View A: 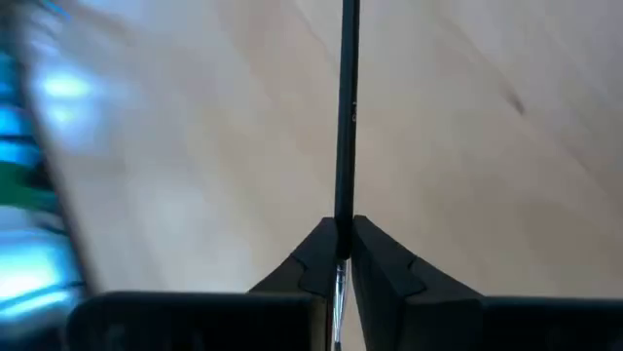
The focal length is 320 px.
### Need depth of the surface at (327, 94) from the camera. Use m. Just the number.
0.147

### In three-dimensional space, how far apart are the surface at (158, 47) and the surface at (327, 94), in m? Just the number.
0.151

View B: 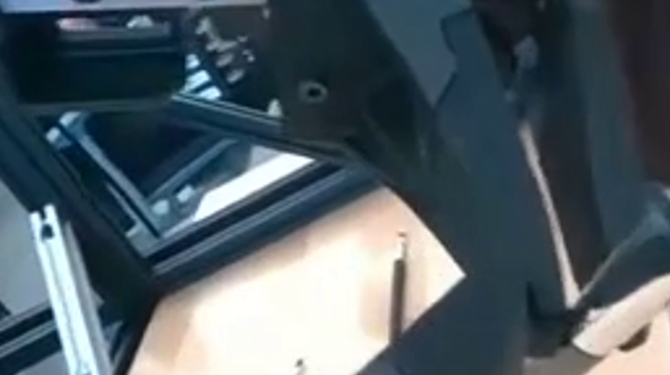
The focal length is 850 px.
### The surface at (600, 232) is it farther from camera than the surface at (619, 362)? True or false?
false

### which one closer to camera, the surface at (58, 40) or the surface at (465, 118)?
surface at (465, 118)

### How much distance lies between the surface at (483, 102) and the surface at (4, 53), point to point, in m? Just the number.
0.090

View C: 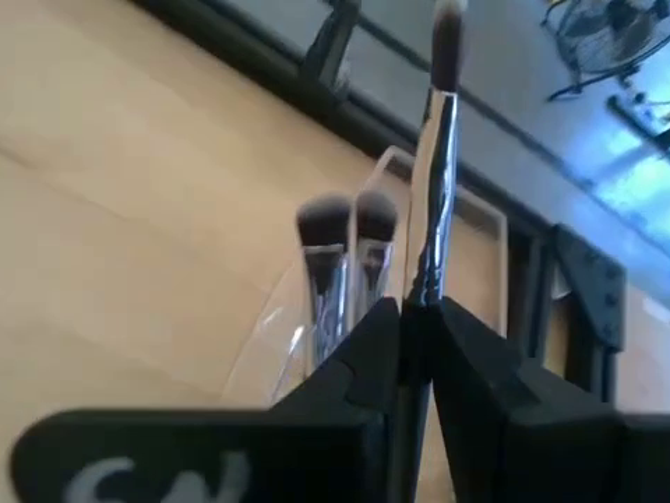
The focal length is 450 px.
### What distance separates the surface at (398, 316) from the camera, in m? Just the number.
0.095

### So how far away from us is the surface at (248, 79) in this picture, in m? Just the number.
0.238

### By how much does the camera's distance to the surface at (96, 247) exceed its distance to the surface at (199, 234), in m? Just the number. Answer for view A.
0.127

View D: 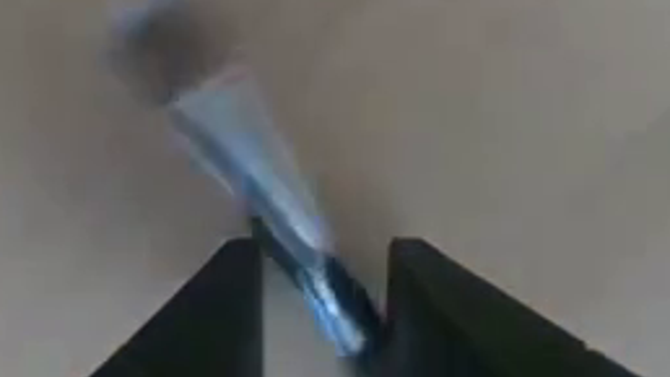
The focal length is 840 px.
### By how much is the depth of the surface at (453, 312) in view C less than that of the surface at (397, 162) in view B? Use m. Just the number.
0.068

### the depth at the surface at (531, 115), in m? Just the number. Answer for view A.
0.101

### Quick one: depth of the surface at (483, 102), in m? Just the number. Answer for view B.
0.137

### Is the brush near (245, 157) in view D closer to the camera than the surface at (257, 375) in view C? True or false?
true

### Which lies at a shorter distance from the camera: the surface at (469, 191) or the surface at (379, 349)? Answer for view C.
surface at (379, 349)

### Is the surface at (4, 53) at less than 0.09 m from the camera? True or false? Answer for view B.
false

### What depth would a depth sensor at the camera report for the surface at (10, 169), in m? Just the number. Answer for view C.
0.180

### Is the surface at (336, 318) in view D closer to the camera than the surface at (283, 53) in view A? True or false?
true

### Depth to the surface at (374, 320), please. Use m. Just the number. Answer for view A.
0.075

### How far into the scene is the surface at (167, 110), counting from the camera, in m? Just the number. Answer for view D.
0.096

